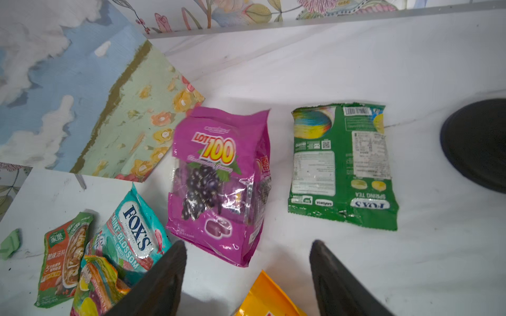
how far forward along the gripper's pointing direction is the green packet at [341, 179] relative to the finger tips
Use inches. 5 in ahead.
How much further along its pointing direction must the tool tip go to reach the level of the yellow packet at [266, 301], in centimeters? The yellow packet at [266, 301] is 4 cm ahead.
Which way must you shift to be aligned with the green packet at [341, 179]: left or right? Right, no doubt.
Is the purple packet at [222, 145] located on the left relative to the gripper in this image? yes
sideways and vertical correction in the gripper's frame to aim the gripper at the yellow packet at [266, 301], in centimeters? The alignment correction needed for the yellow packet at [266, 301] in the end effector's frame is 2 cm to the right and 14 cm down.
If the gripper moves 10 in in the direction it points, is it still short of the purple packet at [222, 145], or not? no
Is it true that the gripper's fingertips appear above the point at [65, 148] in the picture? No.
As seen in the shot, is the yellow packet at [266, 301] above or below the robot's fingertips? The yellow packet at [266, 301] appears below the robot's fingertips in the shot.
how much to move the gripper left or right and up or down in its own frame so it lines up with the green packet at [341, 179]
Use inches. To line the gripper up with the green packet at [341, 179] in its own frame, it should move 5 in to the right and 2 in down.
